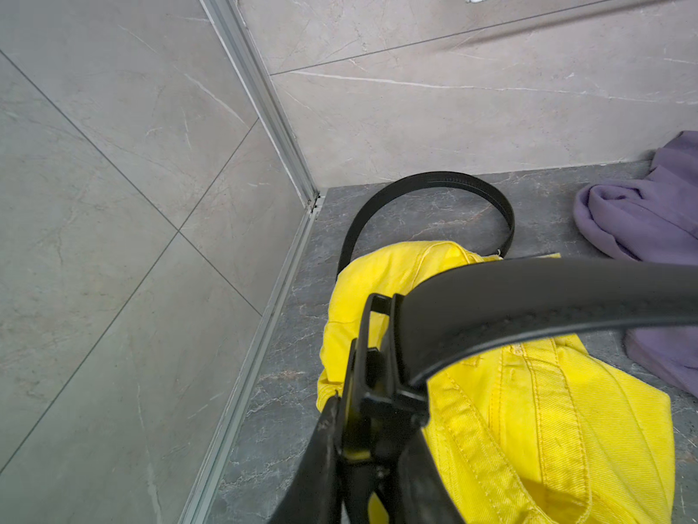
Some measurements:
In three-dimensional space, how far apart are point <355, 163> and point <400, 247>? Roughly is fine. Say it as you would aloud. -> Thirty-four centimetres
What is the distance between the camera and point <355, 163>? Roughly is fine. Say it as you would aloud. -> Sixty-two centimetres
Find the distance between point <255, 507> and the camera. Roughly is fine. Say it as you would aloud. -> Thirty-five centimetres
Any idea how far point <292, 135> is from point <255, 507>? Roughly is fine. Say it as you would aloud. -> Fifty-six centimetres
